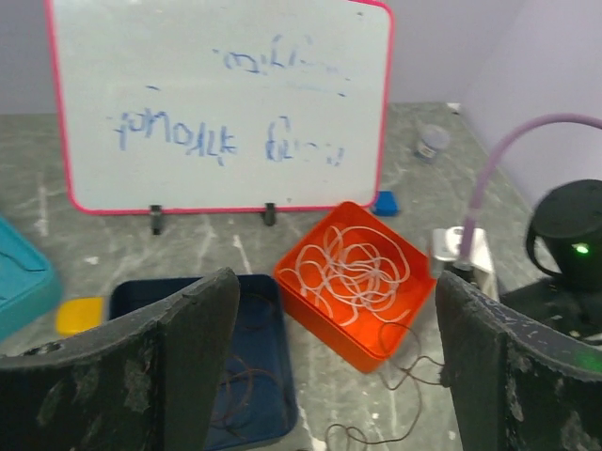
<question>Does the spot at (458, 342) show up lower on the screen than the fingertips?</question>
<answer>Yes</answer>
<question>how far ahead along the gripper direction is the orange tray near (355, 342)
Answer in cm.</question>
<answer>Approx. 12.2 centimetres</answer>
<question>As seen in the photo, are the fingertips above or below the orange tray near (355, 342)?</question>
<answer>Above</answer>
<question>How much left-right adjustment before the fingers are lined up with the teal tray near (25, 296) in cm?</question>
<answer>32.4 centimetres to the left</answer>
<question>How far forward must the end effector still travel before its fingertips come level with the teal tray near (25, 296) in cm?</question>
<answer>Approx. 11.8 centimetres</answer>
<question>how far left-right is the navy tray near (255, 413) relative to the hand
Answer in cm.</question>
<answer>10.4 centimetres to the left</answer>
